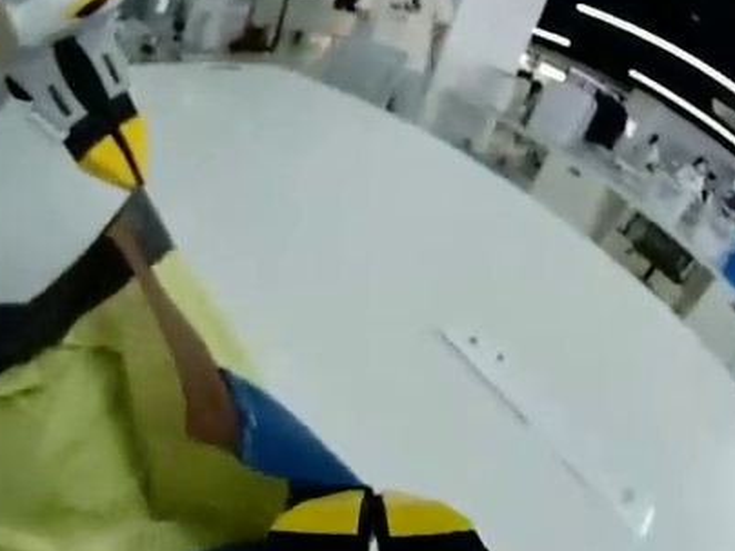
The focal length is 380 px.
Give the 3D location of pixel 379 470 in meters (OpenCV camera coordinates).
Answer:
(0.008, 0.134, 0.244)

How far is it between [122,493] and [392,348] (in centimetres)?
25.3

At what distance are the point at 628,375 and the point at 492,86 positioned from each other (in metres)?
2.357

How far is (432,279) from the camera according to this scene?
45.6 cm

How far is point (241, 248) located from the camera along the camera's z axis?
0.405m

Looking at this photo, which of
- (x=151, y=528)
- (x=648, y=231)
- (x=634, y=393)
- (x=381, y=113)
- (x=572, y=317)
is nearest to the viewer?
(x=151, y=528)

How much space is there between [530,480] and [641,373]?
304 mm

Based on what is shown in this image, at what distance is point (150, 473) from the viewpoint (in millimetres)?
184

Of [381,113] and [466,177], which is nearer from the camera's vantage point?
[466,177]

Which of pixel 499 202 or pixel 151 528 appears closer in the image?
pixel 151 528

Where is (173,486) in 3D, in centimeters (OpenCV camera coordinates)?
(-11.2, 11.6, 17.6)

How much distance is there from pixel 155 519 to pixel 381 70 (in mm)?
2157

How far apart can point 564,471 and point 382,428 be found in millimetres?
172

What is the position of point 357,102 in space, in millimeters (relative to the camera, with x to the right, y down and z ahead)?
(-35, -591, 1226)

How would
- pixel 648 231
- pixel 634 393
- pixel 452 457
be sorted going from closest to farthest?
pixel 452 457 < pixel 634 393 < pixel 648 231

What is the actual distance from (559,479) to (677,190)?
2.023 meters

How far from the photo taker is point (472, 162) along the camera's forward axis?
975 millimetres

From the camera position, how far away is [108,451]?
189mm

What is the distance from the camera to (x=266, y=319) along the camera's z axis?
13.13 inches

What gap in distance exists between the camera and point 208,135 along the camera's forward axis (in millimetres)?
667

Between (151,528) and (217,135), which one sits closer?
(151,528)

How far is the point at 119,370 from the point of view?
23.4 centimetres

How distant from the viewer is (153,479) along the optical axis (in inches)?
7.14
